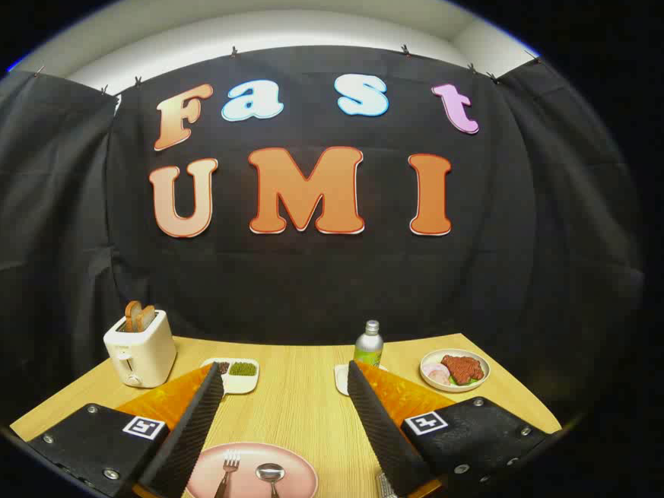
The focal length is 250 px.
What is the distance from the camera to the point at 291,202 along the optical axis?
0.781 metres

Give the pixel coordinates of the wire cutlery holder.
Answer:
(387,487)

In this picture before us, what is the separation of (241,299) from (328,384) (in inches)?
18.33

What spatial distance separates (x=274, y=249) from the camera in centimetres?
79.9

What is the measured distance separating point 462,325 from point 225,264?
0.939 meters

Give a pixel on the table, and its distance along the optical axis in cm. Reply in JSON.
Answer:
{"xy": [293, 407], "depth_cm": 42.7}

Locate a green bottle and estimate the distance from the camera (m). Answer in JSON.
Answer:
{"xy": [370, 344], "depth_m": 0.479}

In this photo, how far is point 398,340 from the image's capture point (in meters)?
0.846

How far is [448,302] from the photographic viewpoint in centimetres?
84.1

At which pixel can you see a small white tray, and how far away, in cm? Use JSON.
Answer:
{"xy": [239, 372], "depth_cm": 51.7}

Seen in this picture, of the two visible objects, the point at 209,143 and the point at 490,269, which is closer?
the point at 209,143

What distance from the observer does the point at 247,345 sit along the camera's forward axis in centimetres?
70.7

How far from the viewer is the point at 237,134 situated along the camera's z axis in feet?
2.465

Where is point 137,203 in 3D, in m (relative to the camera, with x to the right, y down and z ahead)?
(-0.765, -0.233, 0.765)

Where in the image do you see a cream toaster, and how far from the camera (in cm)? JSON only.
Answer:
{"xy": [141, 350], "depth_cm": 36.8}

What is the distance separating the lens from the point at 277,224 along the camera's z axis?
789mm

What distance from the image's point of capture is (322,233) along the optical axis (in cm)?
79.8

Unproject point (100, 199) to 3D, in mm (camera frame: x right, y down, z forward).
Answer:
(-961, -276, 702)

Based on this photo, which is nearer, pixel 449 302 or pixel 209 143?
pixel 209 143

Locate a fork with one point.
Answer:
[223,479]

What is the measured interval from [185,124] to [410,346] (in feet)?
4.015

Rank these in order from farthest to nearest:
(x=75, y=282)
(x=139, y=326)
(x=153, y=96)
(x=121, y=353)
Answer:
(x=153, y=96) → (x=75, y=282) → (x=139, y=326) → (x=121, y=353)

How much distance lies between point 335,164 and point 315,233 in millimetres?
270
